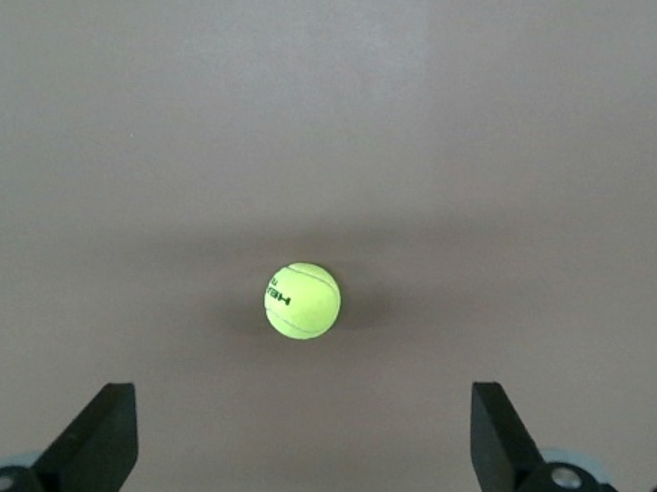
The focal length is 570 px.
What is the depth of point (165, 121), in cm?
51.4
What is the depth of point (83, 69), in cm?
50.8
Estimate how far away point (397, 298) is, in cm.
53.5
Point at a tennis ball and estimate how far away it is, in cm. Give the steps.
Pixel: (302, 295)
Endpoints: (265, 301), (340, 301)
Size in the image = 340 - 265 = 75 px
Physical size ≈ 6.3 cm
Distance = focal length · physical size / size in the image = 570 · 6.3 / 75 = 47.9 cm
